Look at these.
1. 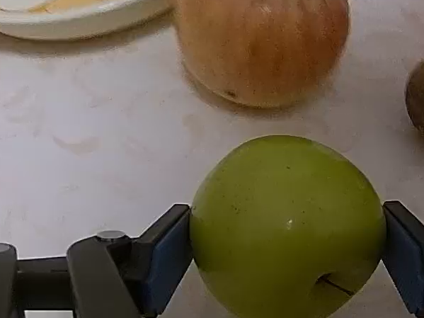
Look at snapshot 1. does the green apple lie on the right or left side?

right

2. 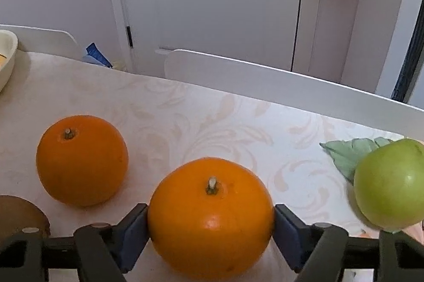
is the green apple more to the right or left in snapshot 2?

right

